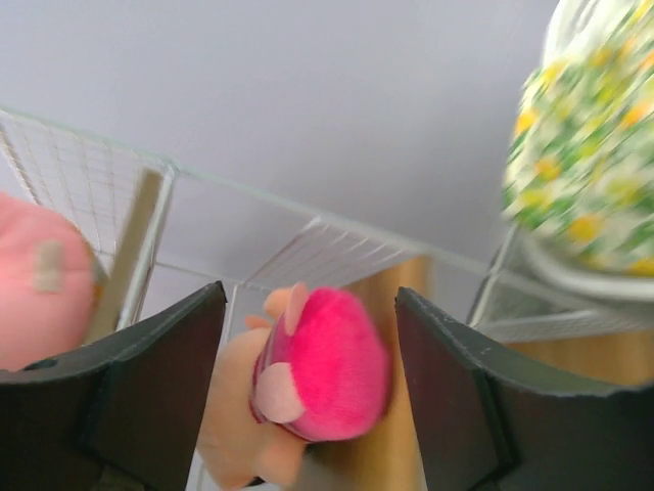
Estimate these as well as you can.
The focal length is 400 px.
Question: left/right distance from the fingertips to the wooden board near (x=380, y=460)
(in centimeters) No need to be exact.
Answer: right by 4cm

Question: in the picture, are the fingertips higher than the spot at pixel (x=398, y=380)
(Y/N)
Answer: Y

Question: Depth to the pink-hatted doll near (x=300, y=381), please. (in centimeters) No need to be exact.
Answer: 22cm

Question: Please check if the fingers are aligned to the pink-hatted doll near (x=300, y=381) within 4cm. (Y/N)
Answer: N

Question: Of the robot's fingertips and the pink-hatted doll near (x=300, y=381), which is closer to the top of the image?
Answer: the robot's fingertips

